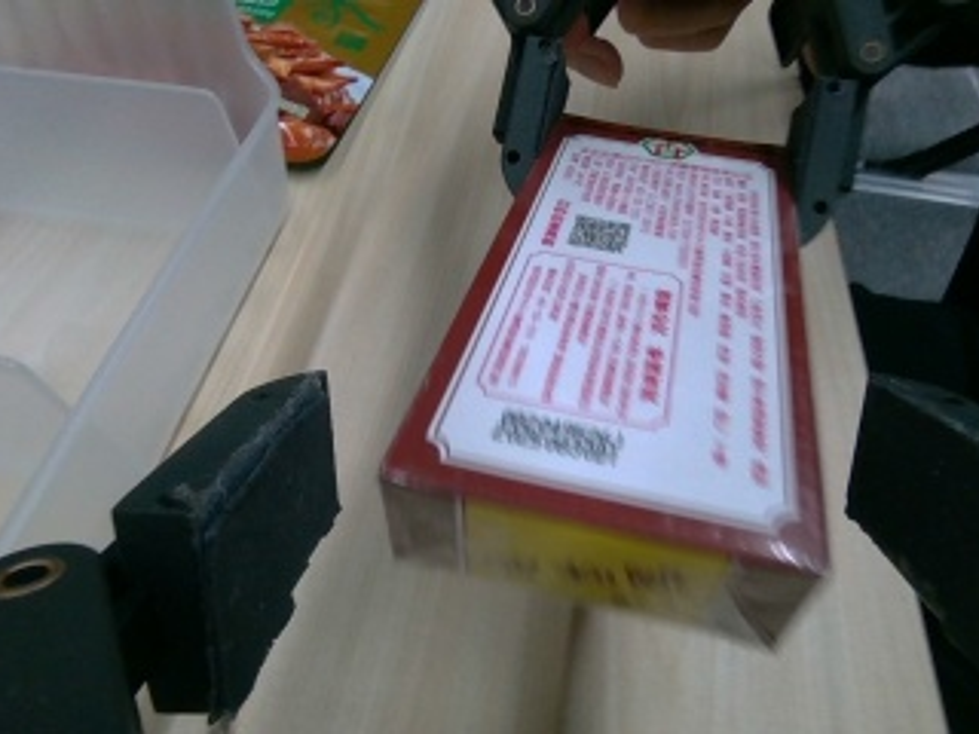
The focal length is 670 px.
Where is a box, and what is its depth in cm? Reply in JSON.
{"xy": [601, 466], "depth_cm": 9.4}
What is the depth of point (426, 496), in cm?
9.2
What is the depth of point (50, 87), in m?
0.201
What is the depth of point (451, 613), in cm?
17.4
